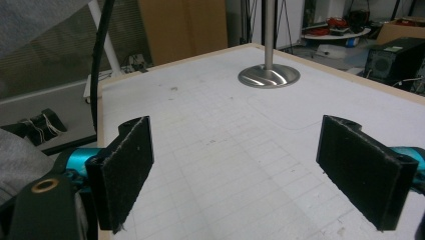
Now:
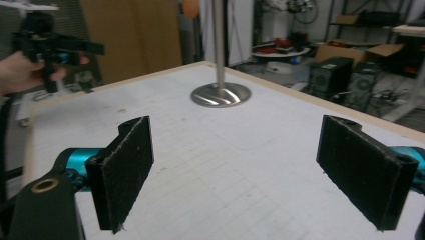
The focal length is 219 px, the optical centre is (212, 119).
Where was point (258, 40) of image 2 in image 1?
[309, 21]
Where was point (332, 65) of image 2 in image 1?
[397, 47]
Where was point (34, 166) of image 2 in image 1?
[105, 133]
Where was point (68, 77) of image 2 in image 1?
[123, 60]
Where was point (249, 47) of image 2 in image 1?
[299, 29]
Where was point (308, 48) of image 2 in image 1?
[369, 28]
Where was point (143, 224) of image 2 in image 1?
[195, 185]
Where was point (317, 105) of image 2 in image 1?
[375, 89]
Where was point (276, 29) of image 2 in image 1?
[331, 8]
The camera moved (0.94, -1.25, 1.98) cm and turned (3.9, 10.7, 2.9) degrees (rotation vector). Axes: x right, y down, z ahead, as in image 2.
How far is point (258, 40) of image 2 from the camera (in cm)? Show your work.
Match in image 1: (309, 21)
Lens distortion: small
Without the rotation = (309, 21) rotated by (-3.9, -10.7, -2.9) degrees = (257, 40)
Parallax in x = 257 − 258 = -1 px, too small to triangulate
Depth by eye ≈ 338.3 cm
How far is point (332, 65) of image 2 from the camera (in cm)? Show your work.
Match in image 1: (397, 47)
Lens distortion: small
Without the rotation = (397, 47) rotated by (-3.9, -10.7, -2.9) degrees = (330, 64)
Parallax in x = 330 − 332 = -2 px, too small to triangulate
Depth by eye ≈ 165.4 cm
